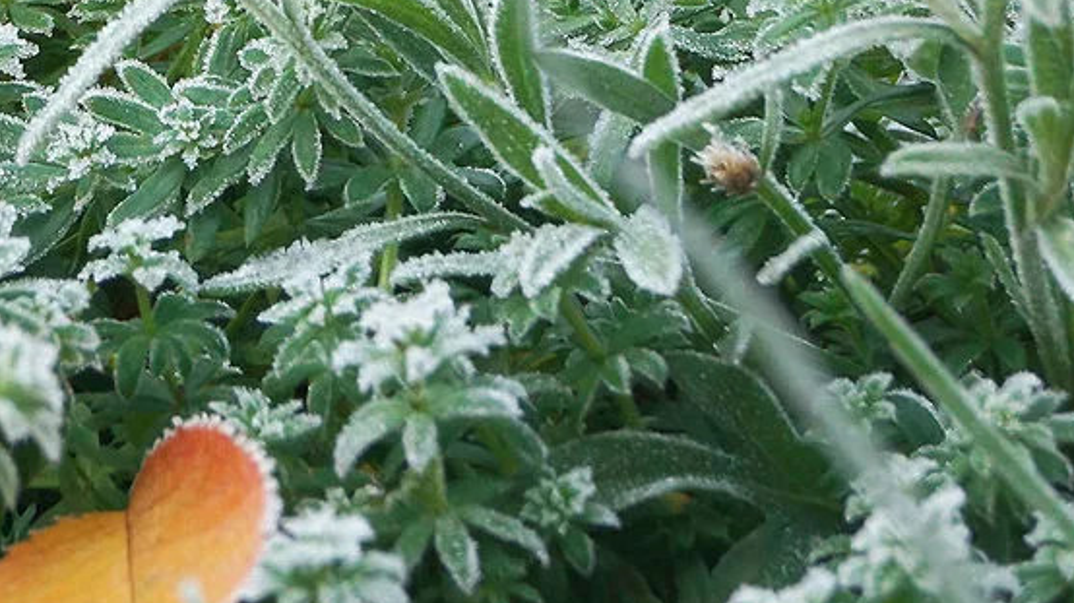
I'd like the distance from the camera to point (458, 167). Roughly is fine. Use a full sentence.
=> As far as I can tell, point (458, 167) is 296 mm from the camera.
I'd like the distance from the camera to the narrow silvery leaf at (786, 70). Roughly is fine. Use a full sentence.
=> As far as I can tell, the narrow silvery leaf at (786, 70) is 263 mm from the camera.
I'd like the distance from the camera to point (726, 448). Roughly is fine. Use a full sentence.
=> As far as I can tell, point (726, 448) is 285 mm from the camera.
